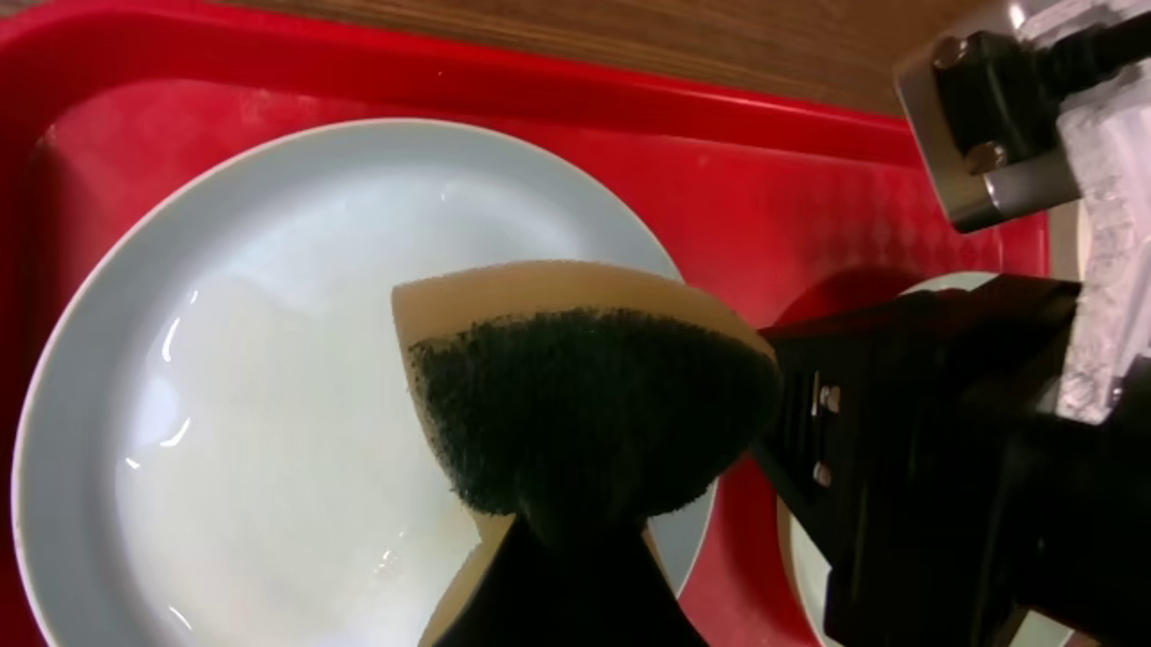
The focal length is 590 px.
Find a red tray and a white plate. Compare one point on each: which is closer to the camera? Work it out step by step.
Red tray: pixel (777, 189), depth ≈ 23.5 cm
White plate: pixel (238, 513), depth ≈ 16.0 cm
Comparison: 16.0 < 23.5
Answer: white plate
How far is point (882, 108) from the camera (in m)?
0.26
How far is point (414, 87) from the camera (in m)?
0.17
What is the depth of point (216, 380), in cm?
15.7
